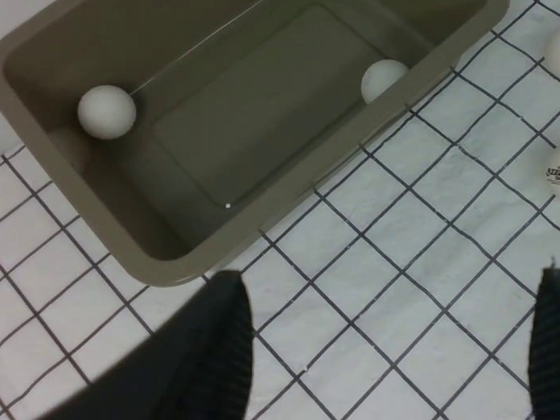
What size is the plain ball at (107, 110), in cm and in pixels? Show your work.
Actual span ≈ 4.0 cm
Endpoints: (107, 85), (107, 139)
Span in the image = 139 - 85 = 54 px
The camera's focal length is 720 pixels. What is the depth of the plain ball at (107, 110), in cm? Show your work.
Depth = focal length * actual span / span in the image = 720 * 4.0 / 54 = 53.3 cm
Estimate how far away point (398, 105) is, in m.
0.45
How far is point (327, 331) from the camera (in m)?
0.47
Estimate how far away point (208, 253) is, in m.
0.41
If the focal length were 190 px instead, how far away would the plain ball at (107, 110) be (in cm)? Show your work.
Depth = focal length * actual span / span in the image = 190 * 4.0 / 54 = 14.1 cm
